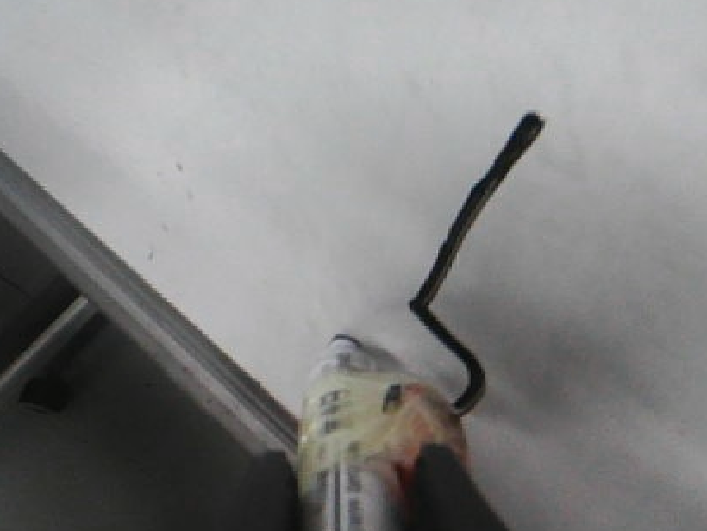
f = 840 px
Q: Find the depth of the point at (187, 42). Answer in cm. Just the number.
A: 20.8
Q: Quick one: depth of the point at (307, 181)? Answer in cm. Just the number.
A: 19.6
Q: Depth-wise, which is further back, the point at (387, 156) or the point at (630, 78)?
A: point at (387, 156)
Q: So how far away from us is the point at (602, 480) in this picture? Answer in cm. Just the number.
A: 16.8
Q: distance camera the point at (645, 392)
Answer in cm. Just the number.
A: 15.7
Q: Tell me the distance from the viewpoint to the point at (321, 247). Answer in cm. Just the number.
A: 19.9
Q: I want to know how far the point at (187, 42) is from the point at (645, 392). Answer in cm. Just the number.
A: 13.3
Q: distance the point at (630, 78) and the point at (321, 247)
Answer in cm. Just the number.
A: 8.2
